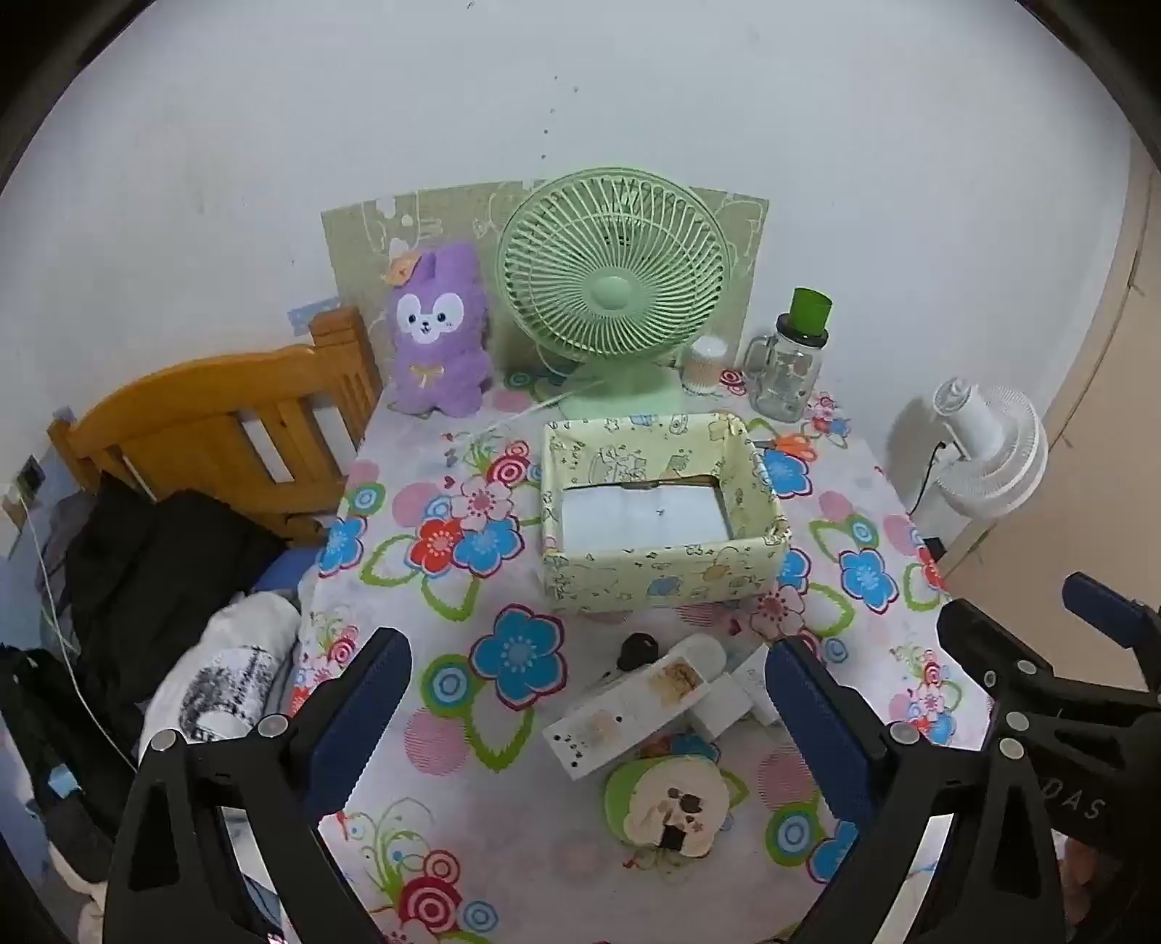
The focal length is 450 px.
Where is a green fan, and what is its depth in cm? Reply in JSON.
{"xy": [610, 263], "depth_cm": 33.5}
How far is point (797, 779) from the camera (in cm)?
28.8
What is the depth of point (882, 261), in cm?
51.7
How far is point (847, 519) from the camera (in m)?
0.467
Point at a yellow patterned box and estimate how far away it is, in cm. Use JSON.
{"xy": [687, 447], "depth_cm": 43.9}
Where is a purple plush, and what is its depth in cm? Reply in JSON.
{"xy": [437, 309], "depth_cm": 48.4}
